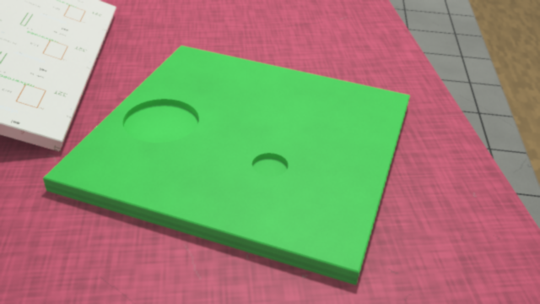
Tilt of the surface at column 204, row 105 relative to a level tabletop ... 0°
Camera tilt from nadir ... 51°
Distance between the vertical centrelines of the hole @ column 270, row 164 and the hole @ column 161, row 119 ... 3 inches
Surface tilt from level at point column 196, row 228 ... 89°
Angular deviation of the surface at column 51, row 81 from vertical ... 68°
